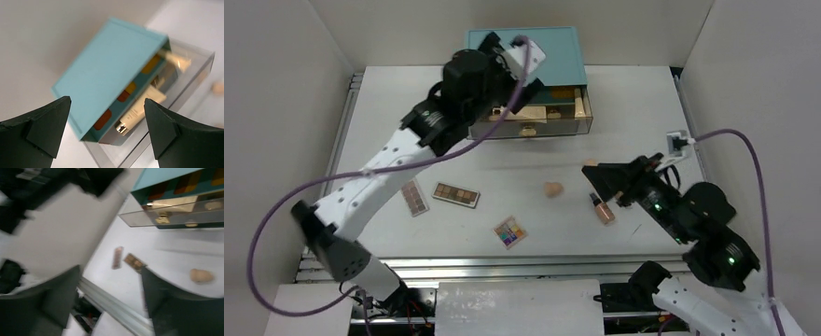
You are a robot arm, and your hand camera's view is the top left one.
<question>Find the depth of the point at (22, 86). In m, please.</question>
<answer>Approximately 0.520 m.</answer>
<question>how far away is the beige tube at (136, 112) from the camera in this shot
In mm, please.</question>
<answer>Approximately 341 mm.</answer>
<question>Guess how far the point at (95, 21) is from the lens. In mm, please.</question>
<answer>Approximately 542 mm.</answer>
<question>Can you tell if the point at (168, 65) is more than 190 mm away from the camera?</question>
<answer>Yes.</answer>
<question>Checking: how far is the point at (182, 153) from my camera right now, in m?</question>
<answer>Approximately 0.069 m.</answer>
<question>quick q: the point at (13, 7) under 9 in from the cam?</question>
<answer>No.</answer>
